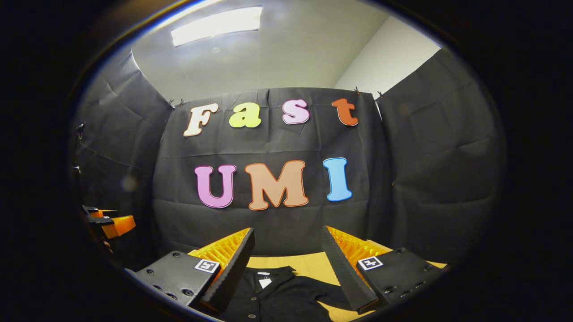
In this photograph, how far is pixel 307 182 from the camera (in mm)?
836

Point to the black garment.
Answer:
[277,293]

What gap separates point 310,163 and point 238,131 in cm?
52.8

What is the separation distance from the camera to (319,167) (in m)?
0.857

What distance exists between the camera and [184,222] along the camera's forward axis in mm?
749

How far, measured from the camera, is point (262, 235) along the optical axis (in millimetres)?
766

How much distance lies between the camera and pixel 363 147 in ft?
2.950

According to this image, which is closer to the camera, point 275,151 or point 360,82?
point 275,151

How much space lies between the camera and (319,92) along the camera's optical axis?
1018 millimetres

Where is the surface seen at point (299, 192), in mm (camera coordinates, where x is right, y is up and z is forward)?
(88, -111, 820)

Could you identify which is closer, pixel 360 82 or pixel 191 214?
pixel 191 214

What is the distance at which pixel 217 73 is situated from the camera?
1503mm

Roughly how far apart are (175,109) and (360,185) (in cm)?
155.9

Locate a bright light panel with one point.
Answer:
(217, 24)

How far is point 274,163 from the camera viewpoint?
0.862 metres

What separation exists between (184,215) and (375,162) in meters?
1.351

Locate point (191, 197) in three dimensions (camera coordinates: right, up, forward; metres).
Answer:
(-0.580, -0.161, 0.792)

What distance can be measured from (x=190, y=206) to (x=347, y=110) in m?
1.369

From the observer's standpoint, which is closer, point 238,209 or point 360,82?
point 238,209
